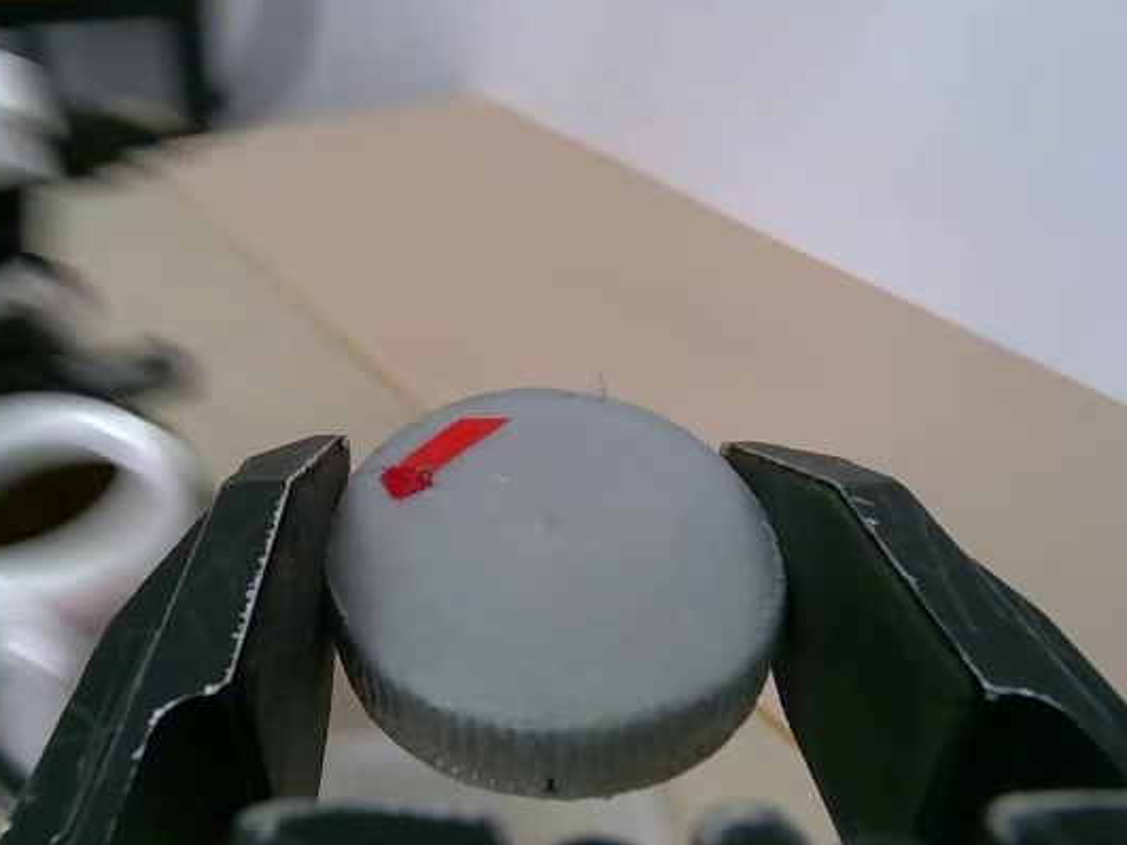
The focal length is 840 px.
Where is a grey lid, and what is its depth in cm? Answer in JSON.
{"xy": [561, 601], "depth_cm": 7.9}
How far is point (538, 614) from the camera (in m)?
0.078
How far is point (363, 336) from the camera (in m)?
0.519
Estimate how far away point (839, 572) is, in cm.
7.5
